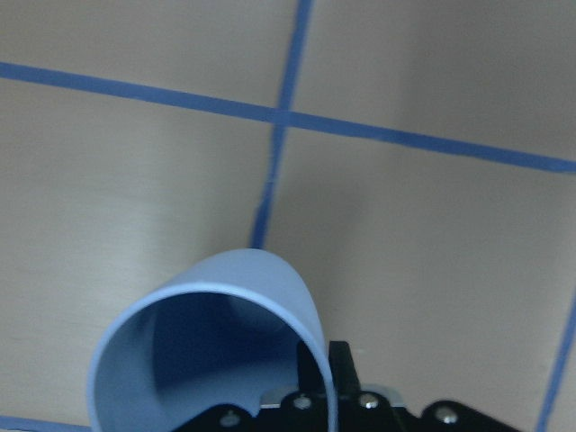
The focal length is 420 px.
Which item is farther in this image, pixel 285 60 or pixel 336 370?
pixel 285 60

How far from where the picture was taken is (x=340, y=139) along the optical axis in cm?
29.1

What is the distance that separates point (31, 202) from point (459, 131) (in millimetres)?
299

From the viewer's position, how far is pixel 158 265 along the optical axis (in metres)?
0.299

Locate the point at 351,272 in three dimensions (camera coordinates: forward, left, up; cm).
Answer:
(30.7, -4.1, -4.2)

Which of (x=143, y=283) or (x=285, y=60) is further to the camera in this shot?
(x=143, y=283)

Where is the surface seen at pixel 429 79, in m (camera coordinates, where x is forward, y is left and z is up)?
(0.286, -0.091, 0.092)

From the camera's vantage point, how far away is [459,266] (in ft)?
1.017

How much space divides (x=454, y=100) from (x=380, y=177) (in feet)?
0.238

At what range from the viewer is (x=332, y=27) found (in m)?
0.277

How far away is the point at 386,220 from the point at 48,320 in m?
0.253

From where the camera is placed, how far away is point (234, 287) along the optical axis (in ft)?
0.474

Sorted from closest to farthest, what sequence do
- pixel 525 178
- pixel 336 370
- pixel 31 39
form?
1. pixel 336 370
2. pixel 31 39
3. pixel 525 178

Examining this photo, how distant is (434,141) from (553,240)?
11.8cm

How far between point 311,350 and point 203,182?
180mm

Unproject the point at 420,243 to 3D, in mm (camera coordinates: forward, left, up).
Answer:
(306, -91, -21)

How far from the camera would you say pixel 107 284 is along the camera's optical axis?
30.0cm

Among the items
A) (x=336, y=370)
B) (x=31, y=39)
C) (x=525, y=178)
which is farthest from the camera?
(x=525, y=178)

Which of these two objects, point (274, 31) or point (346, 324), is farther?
point (346, 324)

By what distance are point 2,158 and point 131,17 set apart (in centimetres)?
12.9

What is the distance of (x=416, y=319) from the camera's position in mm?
315

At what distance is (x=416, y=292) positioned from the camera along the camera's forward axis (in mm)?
312

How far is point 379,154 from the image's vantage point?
0.294 m
